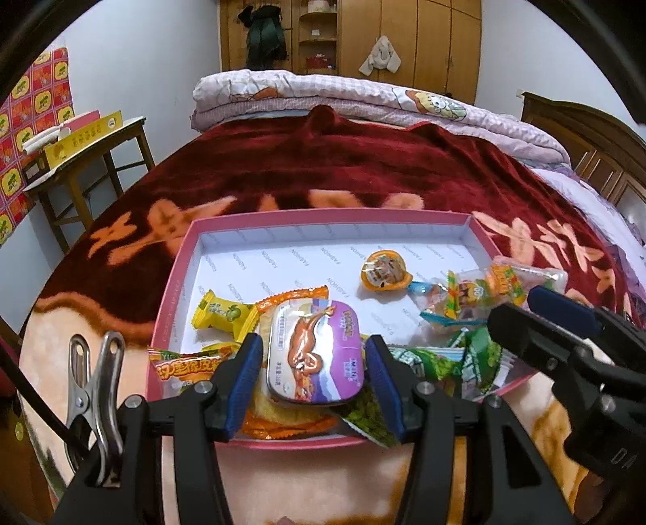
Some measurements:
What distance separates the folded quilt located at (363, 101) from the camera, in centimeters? 73.5
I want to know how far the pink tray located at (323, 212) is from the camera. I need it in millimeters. 211
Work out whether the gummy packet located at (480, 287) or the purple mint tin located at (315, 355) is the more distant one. gummy packet
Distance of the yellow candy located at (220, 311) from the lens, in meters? 0.152
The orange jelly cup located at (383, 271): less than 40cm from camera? yes
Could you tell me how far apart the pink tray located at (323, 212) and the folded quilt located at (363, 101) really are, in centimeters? 80.9
